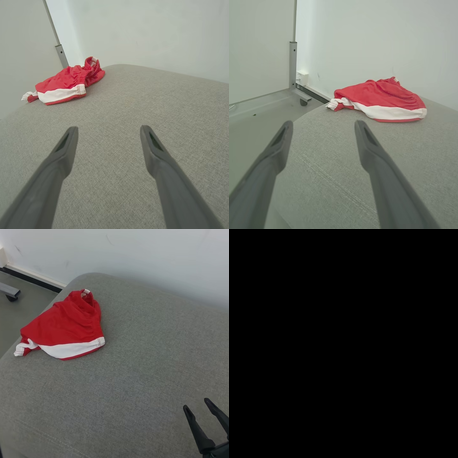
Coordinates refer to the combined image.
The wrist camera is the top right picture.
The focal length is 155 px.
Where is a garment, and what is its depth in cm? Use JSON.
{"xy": [380, 100], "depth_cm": 37.5}
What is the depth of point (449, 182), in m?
0.241
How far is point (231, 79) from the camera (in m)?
0.742
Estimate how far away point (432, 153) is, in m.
0.284
